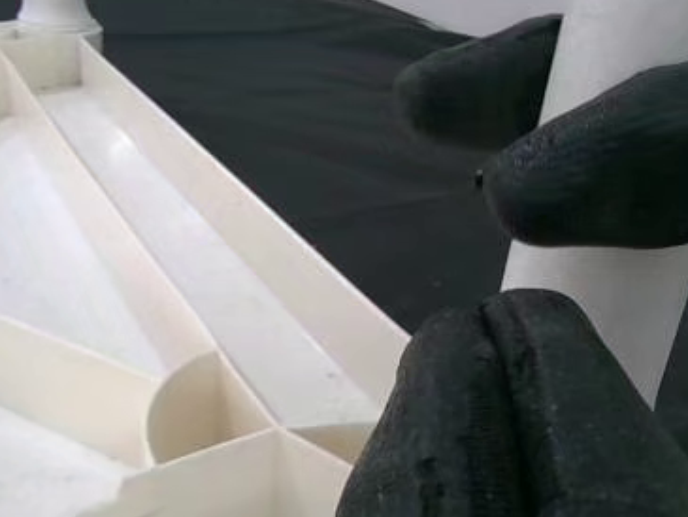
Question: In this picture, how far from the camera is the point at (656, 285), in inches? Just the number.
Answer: 5.2

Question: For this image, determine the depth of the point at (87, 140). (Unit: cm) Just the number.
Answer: 40.0

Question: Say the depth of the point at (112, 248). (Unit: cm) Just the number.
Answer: 28.7

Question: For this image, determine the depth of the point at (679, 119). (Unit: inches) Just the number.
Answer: 3.8

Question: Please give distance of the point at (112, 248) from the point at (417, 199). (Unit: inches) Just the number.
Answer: 7.6

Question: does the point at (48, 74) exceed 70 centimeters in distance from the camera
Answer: no

